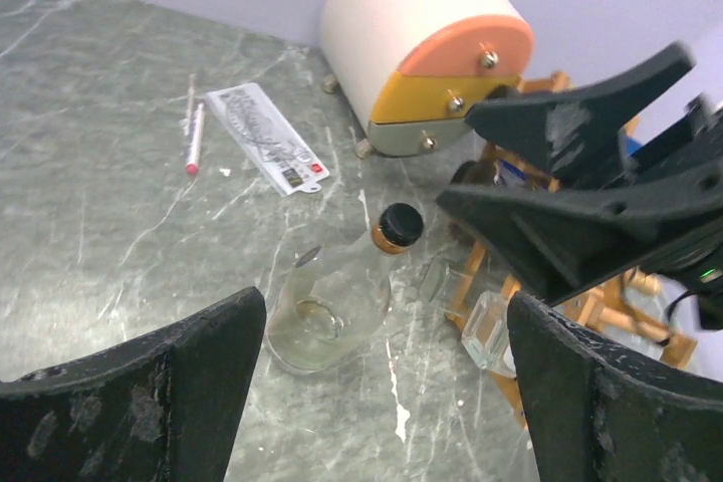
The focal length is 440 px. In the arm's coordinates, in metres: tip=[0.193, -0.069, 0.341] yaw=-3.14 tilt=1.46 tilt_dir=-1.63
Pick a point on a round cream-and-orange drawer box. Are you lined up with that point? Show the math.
Round cream-and-orange drawer box: at (423, 54)
Spot straight below the gripper: (233, 429)
Gap right in the image ≈ 0.090 m
Gap up in the image ≈ 0.354 m
Image right, in the arm's axes = (cos(yaw), sin(yaw)) = (cos(-3.14), sin(-3.14)) = (-1.000, -0.002)
Image up, in the arm's axes = (-sin(yaw), cos(yaw)) = (0.002, -1.000)
Move = gap right · image right + gap up · image up = 0.090 · (-1.000, -0.002) + 0.354 · (0.002, -1.000) = (-0.089, -0.354) m
Goal = tip + move = (0.193, -0.069) + (-0.089, -0.354) = (0.104, -0.423) m
Length of the move = √((-0.089)² + (-0.354)²) = 0.365 m
Lined up (within 0.02 m)? 0.365 ≥ 0.02, so no
